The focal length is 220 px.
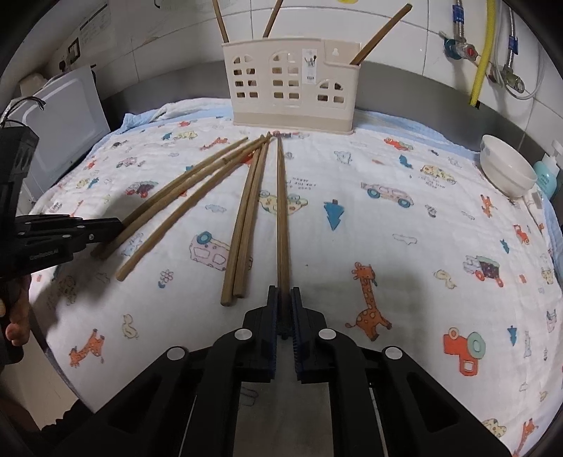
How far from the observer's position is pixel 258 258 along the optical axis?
150mm

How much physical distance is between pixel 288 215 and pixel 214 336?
107mm

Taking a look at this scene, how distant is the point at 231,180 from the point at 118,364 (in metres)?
0.19

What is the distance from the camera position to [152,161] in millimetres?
260

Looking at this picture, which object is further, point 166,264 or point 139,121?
point 139,121

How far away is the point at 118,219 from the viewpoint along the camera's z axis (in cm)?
16.5

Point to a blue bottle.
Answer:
(546,176)

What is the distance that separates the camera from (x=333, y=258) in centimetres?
14.7

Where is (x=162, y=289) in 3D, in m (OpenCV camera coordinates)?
(-0.086, 0.036, 0.137)

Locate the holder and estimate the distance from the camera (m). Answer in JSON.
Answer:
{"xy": [291, 88], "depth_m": 0.241}

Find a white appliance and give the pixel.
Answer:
[67,123]

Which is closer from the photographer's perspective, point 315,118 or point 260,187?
point 260,187

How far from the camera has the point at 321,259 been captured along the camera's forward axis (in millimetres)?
147

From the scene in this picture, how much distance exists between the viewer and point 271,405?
90mm

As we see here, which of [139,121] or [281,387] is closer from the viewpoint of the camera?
[281,387]

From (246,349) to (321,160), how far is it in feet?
0.69

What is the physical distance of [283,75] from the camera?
22.7 centimetres

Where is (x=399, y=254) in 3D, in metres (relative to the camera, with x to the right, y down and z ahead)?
(0.090, 0.012, 0.146)

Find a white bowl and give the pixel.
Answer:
[506,172]

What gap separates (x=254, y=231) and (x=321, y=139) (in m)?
0.17

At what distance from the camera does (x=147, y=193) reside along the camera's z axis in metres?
0.21
